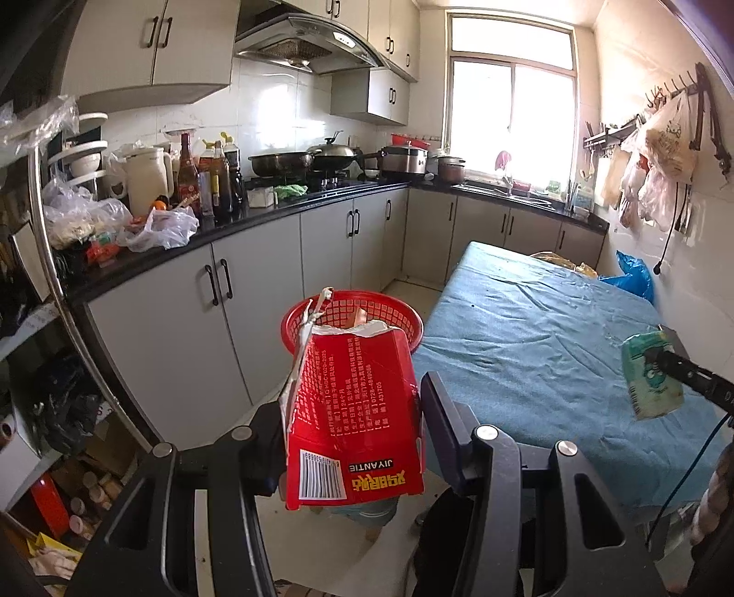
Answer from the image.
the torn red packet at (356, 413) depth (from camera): 0.1 metres
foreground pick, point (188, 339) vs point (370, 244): point (188, 339)
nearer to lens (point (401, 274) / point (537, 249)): point (537, 249)
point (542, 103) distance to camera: 1.5 metres
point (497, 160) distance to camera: 1.7 metres
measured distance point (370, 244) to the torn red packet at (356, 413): 1.5 metres
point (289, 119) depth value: 1.4 metres
